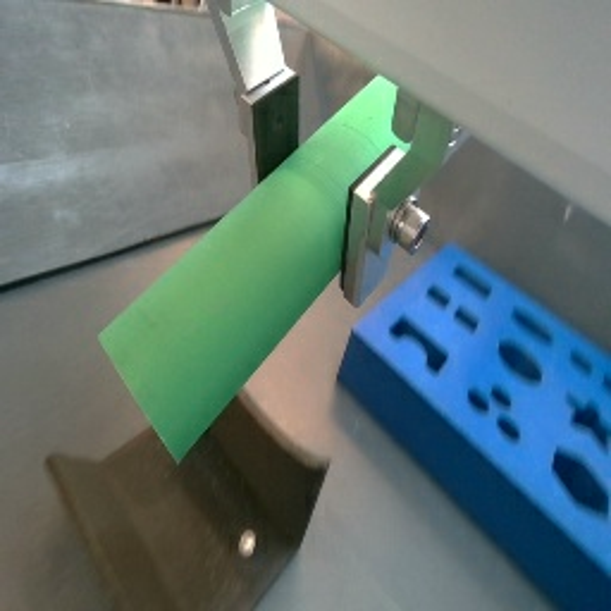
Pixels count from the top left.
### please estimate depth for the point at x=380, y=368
31.7 centimeters

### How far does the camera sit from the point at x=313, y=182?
13.4 centimeters

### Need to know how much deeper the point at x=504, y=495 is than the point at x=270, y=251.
14.8 centimeters

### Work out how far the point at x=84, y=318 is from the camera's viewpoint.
32.9 centimeters

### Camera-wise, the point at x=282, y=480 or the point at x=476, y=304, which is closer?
the point at x=282, y=480

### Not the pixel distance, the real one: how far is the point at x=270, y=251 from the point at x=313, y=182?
2.7 centimeters

